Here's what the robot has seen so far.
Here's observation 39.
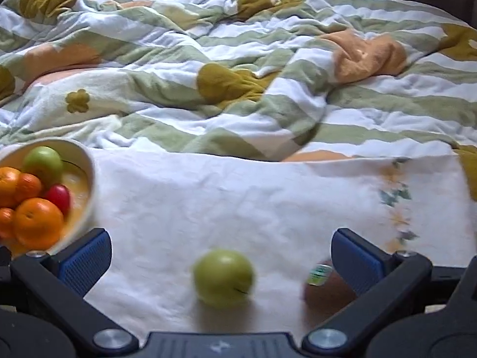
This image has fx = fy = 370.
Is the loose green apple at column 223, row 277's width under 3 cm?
Nope
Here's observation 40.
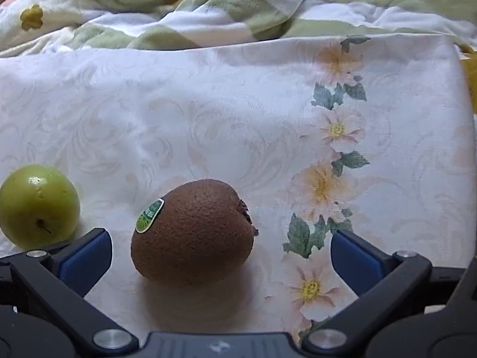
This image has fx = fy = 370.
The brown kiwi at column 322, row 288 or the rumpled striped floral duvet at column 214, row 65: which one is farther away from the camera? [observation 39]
The rumpled striped floral duvet
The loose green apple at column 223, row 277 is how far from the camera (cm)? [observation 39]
28.3 cm
